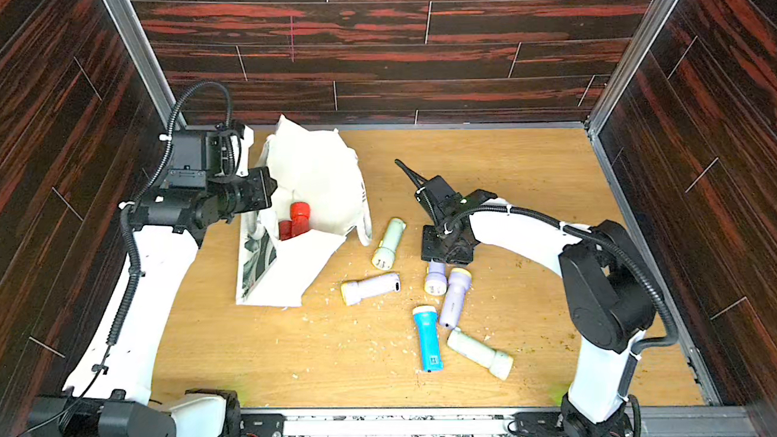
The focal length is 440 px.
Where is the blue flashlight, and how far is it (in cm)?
(427, 318), 85.3 cm
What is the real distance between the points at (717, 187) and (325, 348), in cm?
80.3
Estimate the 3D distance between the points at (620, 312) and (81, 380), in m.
0.558
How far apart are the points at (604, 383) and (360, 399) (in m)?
0.418
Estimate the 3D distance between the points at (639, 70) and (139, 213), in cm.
112.9
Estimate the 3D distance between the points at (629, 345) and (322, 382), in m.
0.529
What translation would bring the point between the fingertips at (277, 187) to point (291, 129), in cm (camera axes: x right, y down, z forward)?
1.4, -10.8, 6.8
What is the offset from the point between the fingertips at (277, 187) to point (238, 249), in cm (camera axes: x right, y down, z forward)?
-11.2, 13.6, 14.7
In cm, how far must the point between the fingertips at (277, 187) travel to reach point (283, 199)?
24.4
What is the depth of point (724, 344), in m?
0.818
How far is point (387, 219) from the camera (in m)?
1.011
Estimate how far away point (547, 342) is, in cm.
85.4
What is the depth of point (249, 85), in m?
1.119
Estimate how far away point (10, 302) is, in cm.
67.9
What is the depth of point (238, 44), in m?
1.029
